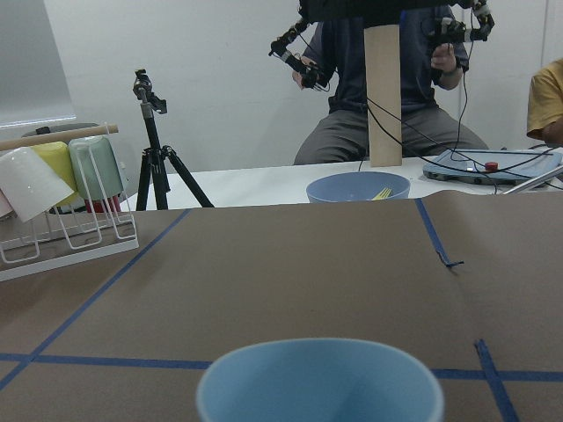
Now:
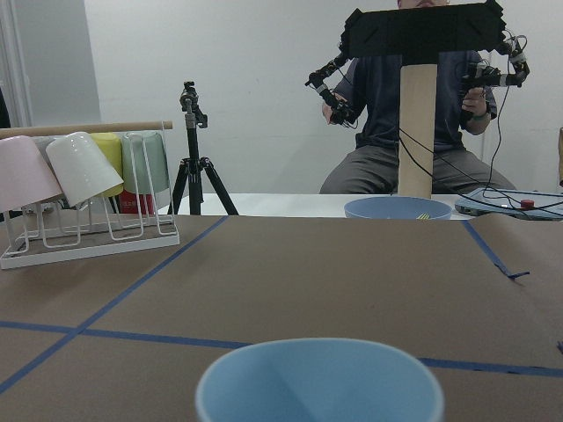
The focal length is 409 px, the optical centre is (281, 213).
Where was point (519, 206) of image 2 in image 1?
[483, 169]
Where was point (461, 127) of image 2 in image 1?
[434, 83]
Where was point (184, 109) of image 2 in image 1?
[139, 98]
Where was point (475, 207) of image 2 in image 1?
[441, 172]
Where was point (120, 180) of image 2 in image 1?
[71, 191]
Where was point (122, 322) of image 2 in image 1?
[74, 345]
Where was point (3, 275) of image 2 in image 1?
out of view
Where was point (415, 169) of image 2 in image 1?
[383, 135]
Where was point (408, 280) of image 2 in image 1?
[351, 276]
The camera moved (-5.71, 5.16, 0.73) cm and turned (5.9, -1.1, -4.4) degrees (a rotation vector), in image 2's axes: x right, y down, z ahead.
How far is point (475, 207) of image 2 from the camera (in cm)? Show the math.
In image 1: (441, 172)
Lens distortion: small
Without the rotation = (441, 172) rotated by (-5.9, 1.1, 4.4) degrees = (451, 227)
Disparity in x = 451 - 475 = -24 px
Pixels from centre = 451 - 281 = 170 px
Depth = (focal length · move right - pixels from centre · move ahead) / disparity = (409 · (-5.71) - 170 · 0.73) / (-24) = (-2335.39 - 124.1) / (-24) = -2459.49 / (-24) = 102.5 cm
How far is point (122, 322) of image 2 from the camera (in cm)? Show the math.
In image 1: (74, 345)
Lens distortion: small
Without the rotation = (74, 345) rotated by (-5.9, 1.1, 4.4) degrees = (65, 375)
Disparity in x = 65 - 122 = -57 px
Pixels from centre = 65 - 281 = -216 px
Depth = (focal length · move right - pixels from centre · move ahead) / disparity = (409 · (-5.71) - (-216) · 0.73) / (-57) = (-2335.39 - (-157.68)) / (-57) = -2177.71 / (-57) = 38.2 cm
